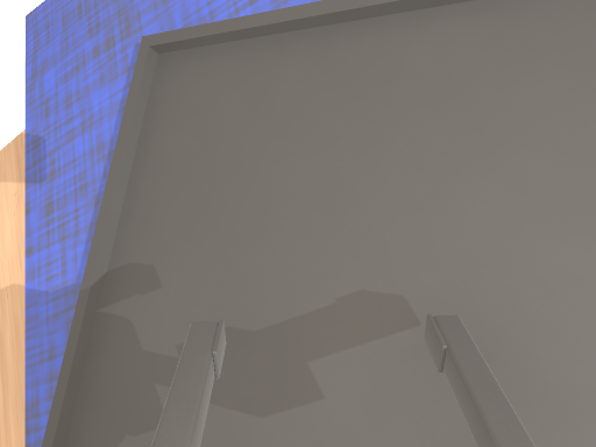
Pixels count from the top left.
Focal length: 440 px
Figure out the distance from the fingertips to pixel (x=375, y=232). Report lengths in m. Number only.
0.048
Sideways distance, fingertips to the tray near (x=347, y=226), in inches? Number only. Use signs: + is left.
-0.5
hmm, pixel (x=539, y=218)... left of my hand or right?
right
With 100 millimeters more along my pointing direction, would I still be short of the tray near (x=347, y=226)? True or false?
False
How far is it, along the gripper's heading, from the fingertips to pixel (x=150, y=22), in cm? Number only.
18.8
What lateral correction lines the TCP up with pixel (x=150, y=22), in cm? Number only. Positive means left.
9.7
